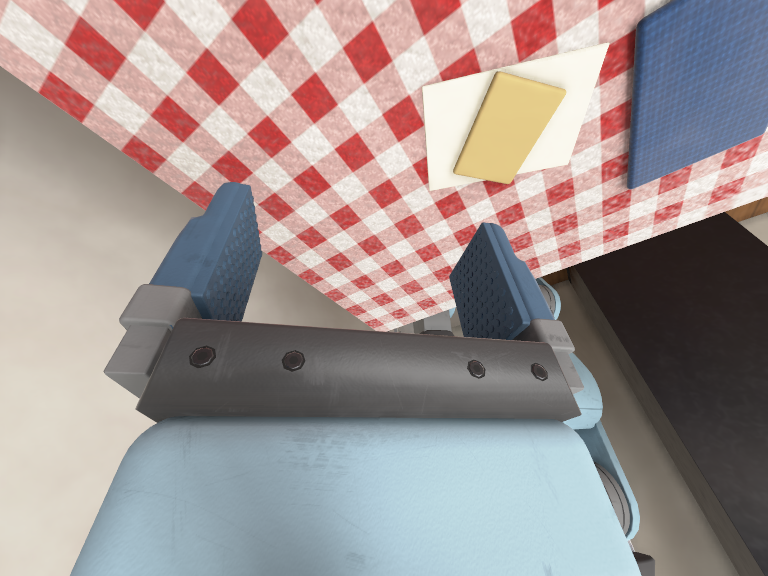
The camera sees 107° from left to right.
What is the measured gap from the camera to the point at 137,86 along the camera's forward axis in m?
0.204

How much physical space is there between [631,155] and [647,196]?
0.074m

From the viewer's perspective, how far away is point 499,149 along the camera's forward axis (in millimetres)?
244

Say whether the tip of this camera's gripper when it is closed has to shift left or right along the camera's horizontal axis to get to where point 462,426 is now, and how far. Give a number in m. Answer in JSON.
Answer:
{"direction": "right", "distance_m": 0.024}

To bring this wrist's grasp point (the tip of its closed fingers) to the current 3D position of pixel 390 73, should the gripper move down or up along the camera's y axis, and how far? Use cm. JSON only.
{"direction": "up", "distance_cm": 13.2}

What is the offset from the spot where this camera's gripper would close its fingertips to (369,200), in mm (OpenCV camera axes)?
(-7, -66, 158)

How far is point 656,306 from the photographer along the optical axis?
110.8cm

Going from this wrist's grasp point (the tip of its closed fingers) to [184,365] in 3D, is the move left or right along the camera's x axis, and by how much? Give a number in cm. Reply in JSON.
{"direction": "left", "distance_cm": 3.2}

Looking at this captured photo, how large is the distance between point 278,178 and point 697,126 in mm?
363

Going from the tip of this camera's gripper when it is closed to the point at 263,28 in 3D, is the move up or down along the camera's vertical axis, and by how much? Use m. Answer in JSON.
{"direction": "up", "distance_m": 0.145}

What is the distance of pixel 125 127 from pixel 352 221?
0.198 metres

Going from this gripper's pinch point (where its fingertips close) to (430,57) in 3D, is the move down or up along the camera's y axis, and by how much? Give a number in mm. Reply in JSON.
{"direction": "up", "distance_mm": 139}

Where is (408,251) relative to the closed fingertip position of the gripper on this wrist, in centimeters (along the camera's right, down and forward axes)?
(3.7, -2.2, 21.9)

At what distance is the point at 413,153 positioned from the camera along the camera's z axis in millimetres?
251

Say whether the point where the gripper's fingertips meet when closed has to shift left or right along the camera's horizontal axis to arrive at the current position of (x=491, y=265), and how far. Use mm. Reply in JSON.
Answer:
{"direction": "right", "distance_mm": 50}

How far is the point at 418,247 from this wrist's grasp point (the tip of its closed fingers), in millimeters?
221

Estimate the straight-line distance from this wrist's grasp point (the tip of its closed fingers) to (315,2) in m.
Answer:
0.163

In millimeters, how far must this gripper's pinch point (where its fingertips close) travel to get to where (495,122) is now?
176

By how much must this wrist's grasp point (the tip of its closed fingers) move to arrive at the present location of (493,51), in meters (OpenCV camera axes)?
(0.084, -0.142, 0.068)

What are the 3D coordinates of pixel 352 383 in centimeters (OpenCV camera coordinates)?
(-0.7, 2.0, 6.1)
